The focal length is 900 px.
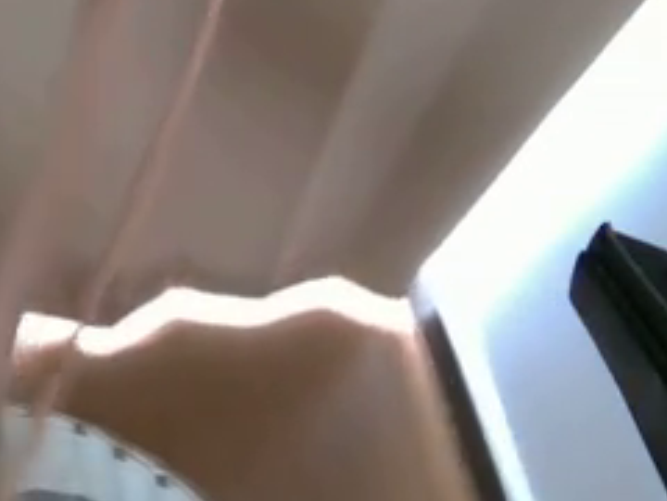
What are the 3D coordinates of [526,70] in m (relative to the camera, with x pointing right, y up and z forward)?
(0.166, 0.157, 0.840)

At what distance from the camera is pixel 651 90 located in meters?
0.76

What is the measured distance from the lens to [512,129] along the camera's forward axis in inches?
34.54

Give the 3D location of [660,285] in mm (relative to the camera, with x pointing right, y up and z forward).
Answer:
(68, -8, 202)

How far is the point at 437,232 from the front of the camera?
1.04 m

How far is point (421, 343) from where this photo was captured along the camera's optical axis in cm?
118.9

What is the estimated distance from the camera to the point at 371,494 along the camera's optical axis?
1099 millimetres

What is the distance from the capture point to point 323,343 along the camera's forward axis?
117.0cm

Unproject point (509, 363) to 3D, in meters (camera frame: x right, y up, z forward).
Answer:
(0.188, -0.125, 1.019)

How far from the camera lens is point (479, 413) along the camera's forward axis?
1087 mm

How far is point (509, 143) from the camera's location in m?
0.89

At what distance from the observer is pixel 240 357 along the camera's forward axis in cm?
113.1
